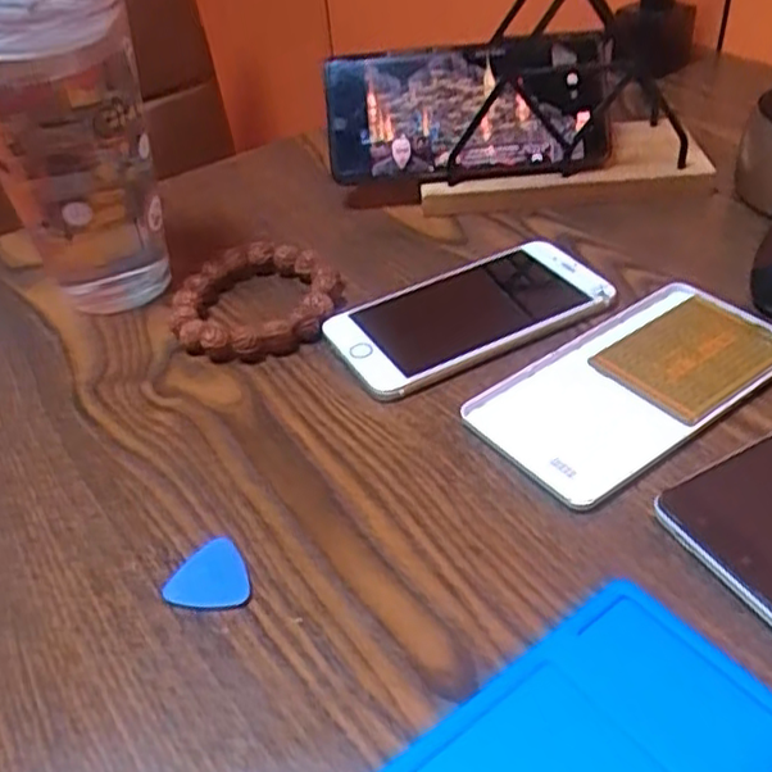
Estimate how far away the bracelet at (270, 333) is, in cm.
41.1
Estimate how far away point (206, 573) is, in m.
0.287
